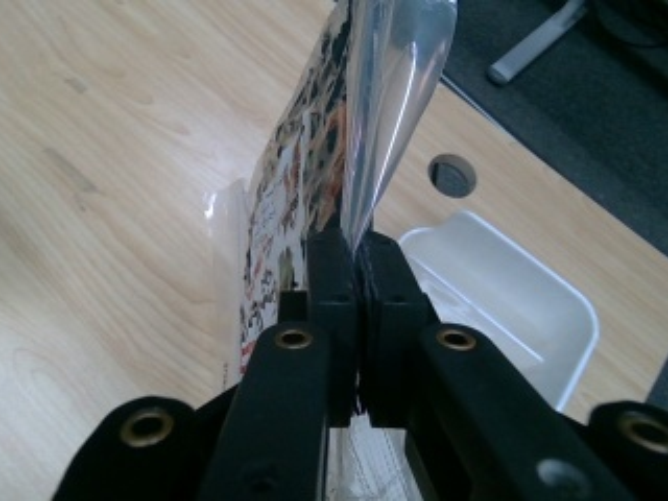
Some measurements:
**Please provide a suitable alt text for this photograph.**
A black gripper holds a clear plastic package with printed contents above a wooden table, beside a white tray.

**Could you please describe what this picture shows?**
The picture shows the black jaws of a gripper grasping a transparent plastic package with a colourful printed surface over a light wooden table, with a white tray to the right, a round hole in the tabletop and a dark floor beyond the table's edge.

**What is the distance between the camera and the surface at x=412, y=182, in millimetres?**
432

**Camera-wise, the white bin at x=504, y=303 or the surface at x=395, y=282, which is closer?**
surface at x=395, y=282

